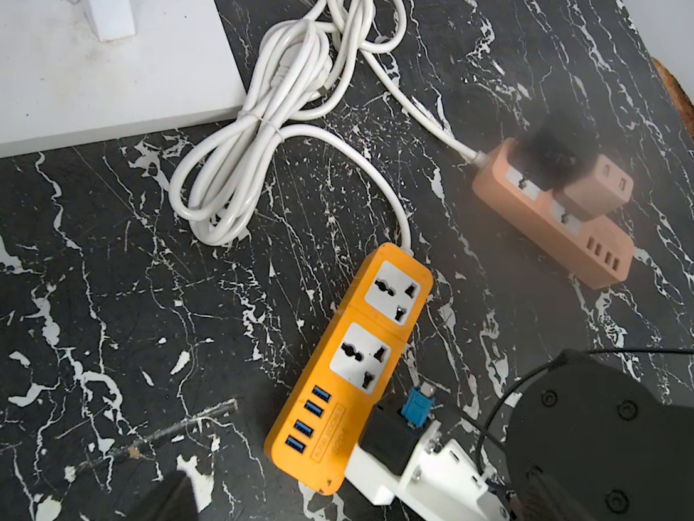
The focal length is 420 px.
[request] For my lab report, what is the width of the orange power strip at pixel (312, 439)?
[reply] 2.0 inches
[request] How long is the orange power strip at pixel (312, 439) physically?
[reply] 6.1 inches
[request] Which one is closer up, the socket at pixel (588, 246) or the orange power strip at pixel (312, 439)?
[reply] the orange power strip
